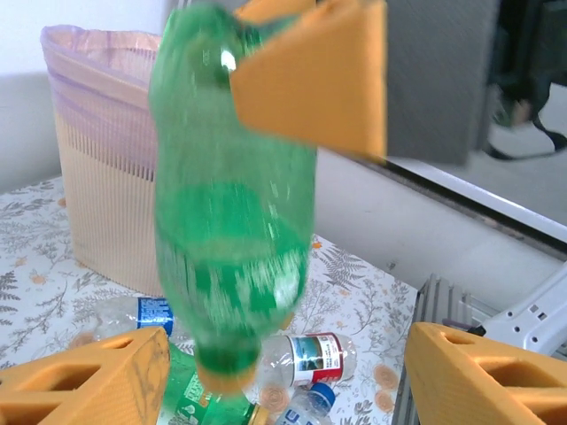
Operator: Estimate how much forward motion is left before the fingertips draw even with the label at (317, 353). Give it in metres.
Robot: 0.246
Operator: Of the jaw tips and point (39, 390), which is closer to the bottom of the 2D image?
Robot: Point (39, 390)
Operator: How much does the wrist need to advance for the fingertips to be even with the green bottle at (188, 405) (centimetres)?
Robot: 16.5
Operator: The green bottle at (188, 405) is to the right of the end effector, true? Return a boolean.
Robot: False
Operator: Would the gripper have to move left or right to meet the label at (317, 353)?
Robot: right
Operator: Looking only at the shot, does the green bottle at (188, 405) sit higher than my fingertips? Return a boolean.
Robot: False
